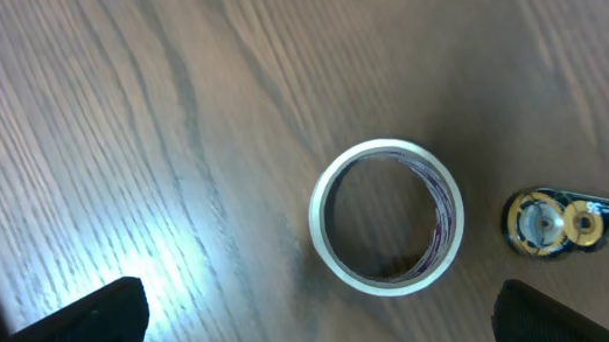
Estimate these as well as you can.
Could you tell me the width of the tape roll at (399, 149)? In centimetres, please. Approximately 9.0 centimetres.
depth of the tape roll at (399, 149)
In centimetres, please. 23.4 centimetres from the camera.
